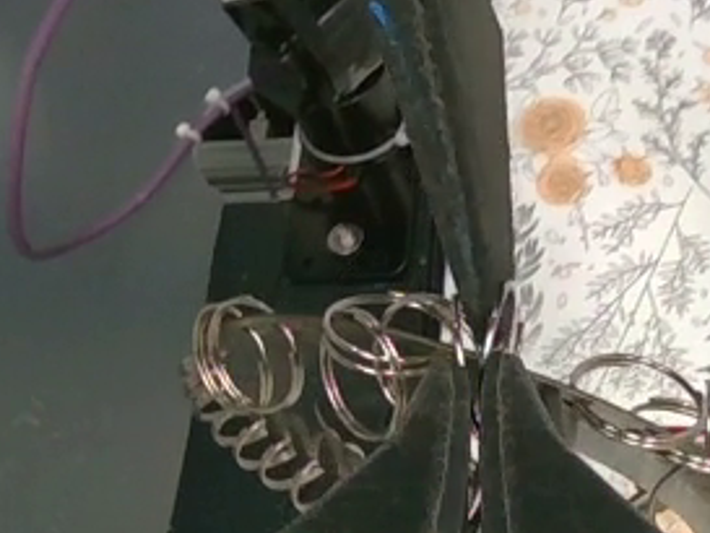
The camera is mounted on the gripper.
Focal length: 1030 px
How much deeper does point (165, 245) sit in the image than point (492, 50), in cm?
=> 43.4 cm
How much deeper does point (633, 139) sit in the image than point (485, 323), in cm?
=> 41.0 cm
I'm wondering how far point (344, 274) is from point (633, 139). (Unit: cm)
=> 17.7 cm
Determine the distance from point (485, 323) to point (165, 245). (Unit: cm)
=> 47.3 cm
